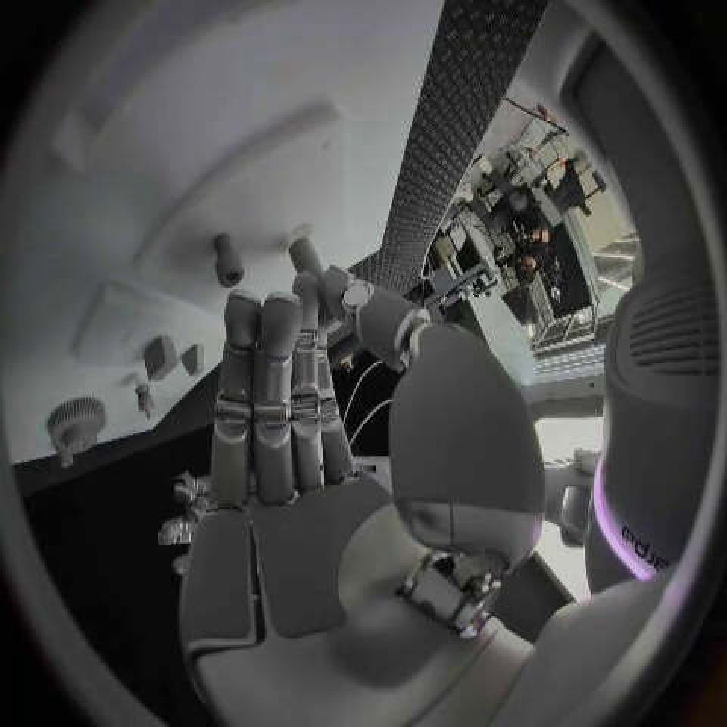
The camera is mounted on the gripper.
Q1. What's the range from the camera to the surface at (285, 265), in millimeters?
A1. It's 149 millimeters away.

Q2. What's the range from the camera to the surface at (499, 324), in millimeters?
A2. It's 2793 millimeters away.

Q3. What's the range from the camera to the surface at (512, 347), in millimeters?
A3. It's 2848 millimeters away.

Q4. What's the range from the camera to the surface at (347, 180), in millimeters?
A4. It's 110 millimeters away.

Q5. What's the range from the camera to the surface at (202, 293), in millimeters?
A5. It's 108 millimeters away.

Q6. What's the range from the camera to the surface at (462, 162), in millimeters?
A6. It's 154 millimeters away.

